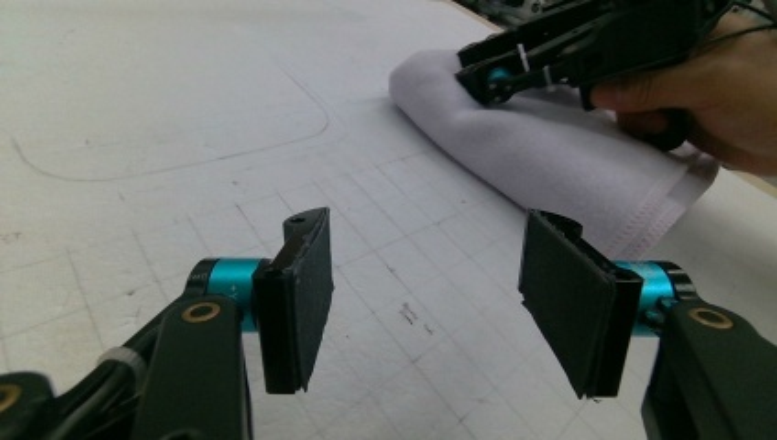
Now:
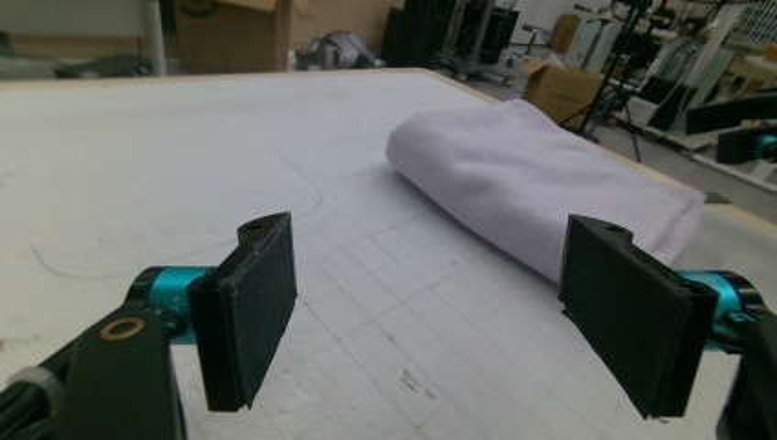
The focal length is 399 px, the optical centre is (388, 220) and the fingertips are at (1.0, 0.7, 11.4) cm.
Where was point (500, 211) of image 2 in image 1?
[503, 160]
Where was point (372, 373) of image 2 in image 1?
[371, 303]
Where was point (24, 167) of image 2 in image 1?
[3, 54]
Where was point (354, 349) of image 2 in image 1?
[353, 277]
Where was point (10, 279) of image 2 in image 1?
out of view
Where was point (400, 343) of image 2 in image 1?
[401, 276]
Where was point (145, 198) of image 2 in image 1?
[139, 103]
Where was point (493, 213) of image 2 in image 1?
[497, 162]
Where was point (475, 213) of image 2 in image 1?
[478, 162]
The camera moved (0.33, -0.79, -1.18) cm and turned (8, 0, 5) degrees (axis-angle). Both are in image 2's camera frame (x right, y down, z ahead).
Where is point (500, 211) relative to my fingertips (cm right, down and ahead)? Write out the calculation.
Same point in image 1: (503, 160)
Lens distortion: small
Corrected for the turn = (503, 160) rotated by (-8, 0, -5) degrees = (498, 206)
Shift in y = 206 - 211 = -5 px, too small to triangulate
Depth by eye: about 23.4 cm
Right of the camera = (x - centre x) * depth / focal length = (500 - 388) * 23.4 / 399 = 6.6 cm
Down from the camera = (y - centre y) * depth / focal length = (211 - 220) * 23.4 / 399 = -0.5 cm
Offset = (right, down, depth) - fingertips = (6.6, -0.5, 23.4) - (1.0, 0.7, 11.4) = (5.6, -1.2, 12.0) cm
Between the fingers? no
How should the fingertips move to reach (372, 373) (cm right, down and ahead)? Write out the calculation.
Same point in image 1: (371, 303)
Lens distortion: small
Corrected for the turn = (371, 303) rotated by (-8, 0, -5) degrees = (380, 364)
Shift in y = 364 - 373 = -9 px, too small to triangulate
Depth by eye: about 15.9 cm
Right of the camera = (x - centre x) * depth / focal length = (372 - 388) * 15.9 / 399 = -0.6 cm
Down from the camera = (y - centre y) * depth / focal length = (373 - 220) * 15.9 / 399 = 6.1 cm
Offset = (right, down, depth) - fingertips = (-0.6, 6.1, 15.9) - (1.0, 0.7, 11.4) = (-1.6, 5.4, 4.5) cm
Between the fingers? no
